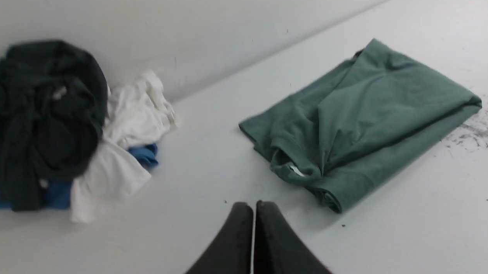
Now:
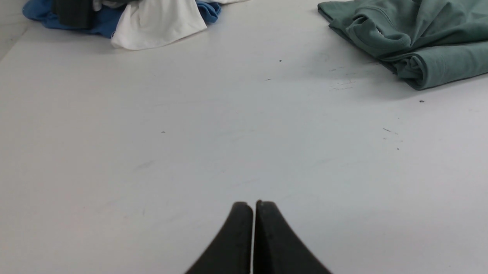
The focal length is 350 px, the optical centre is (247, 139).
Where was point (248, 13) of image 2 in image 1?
[183, 143]
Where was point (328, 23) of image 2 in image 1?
[252, 144]
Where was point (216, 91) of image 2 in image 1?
[179, 257]
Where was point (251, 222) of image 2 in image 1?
on the gripper
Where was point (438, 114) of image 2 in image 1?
[357, 237]
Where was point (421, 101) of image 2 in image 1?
[343, 225]
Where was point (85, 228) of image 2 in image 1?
out of view
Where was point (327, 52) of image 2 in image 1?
[260, 182]
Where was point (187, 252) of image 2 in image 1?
out of view
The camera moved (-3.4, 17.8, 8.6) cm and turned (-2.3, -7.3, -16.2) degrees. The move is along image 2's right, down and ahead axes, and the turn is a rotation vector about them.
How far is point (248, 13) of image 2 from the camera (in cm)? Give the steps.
Match in image 1: (183, 143)
Lens distortion: small
Corrected for the turn = (183, 143) rotated by (2.3, 7.3, 16.2) degrees = (231, 118)
Disparity in y = 118 - 13 = 105 px
Pixels from centre = 118 - 139 = -21 px
Depth = (focal length * move down - pixels from centre * move ahead) / disparity = (350 * 17.8 - (-21) * 8.6) / 105 = (6230 - (-180.6)) / 105 = 6410.6 / 105 = 61.1 cm
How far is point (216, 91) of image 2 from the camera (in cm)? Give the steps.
Match in image 1: (179, 257)
Lens distortion: small
Corrected for the turn = (179, 257) rotated by (2.3, 7.3, 16.2) degrees = (197, 223)
Disparity in y = 223 - 91 = 132 px
Pixels from centre = 223 - 139 = 84 px
Depth = (focal length * move down - pixels from centre * move ahead) / disparity = (350 * 17.8 - 84 * 8.6) / 132 = (6230 - 722.4) / 132 = 5507.6 / 132 = 41.7 cm
